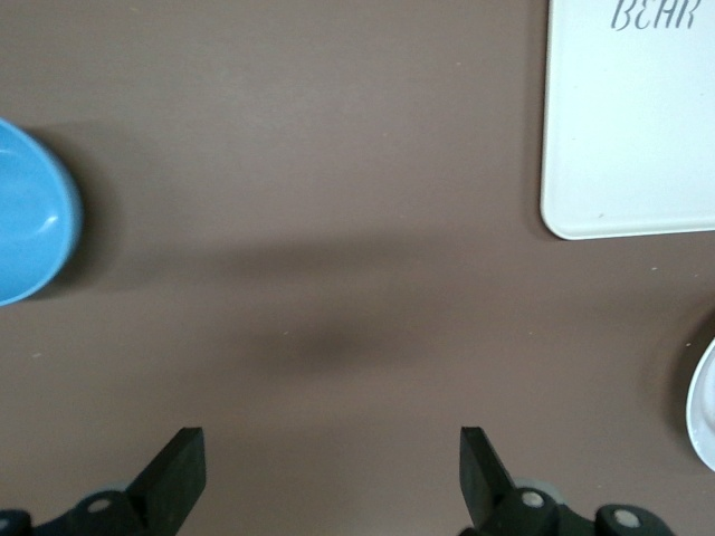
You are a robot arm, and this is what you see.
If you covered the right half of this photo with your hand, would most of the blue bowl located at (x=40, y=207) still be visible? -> Yes
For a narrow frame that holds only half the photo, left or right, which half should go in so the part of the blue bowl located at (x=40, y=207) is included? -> Left
